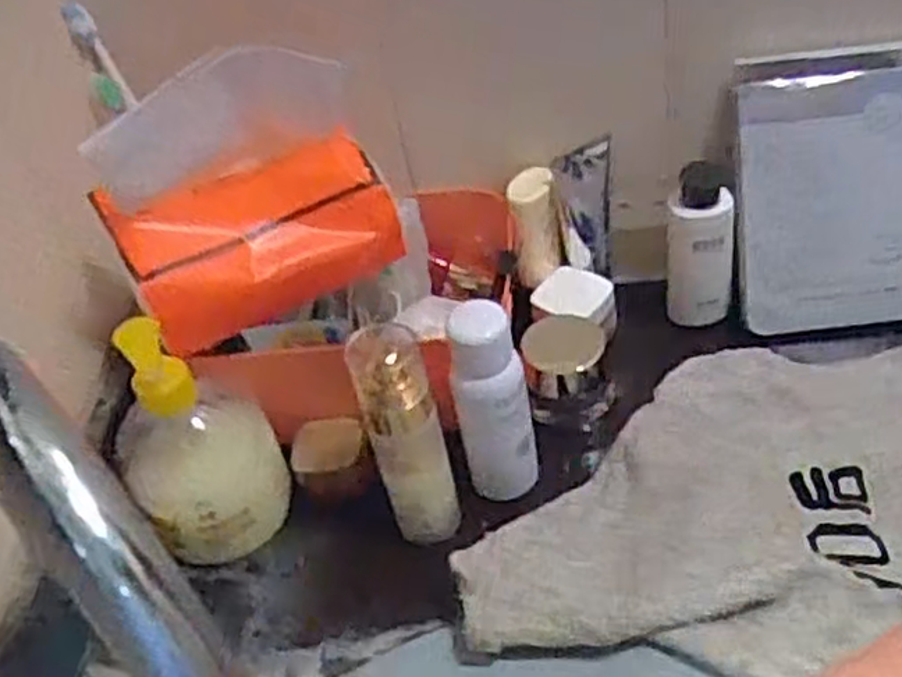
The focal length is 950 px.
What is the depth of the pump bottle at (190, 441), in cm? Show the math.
Endpoints: (114, 330), (266, 544)
Physical span ≈ 15.6 cm
Span in the image = √((266 − 114)² + (544 − 330)²) = 262 px
Depth = focal length × physical span / span in the image = 950 × 15.6 / 262 = 56.6 cm
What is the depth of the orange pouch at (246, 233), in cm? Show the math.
Endpoints: (135, 290), (381, 179)
Physical span ≈ 16.1 cm
Span in the image = √((381 − 135)² + (290 − 179)²) = 270 px
Depth = focal length × physical span / span in the image = 950 × 16.1 / 270 = 56.6 cm
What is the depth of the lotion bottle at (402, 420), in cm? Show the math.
Endpoints: (374, 324), (437, 543)
Physical span ≈ 13.2 cm
Span in the image = √((437 − 374)² + (543 − 324)²) = 228 px
Depth = focal length × physical span / span in the image = 950 × 13.2 / 228 = 55.0 cm
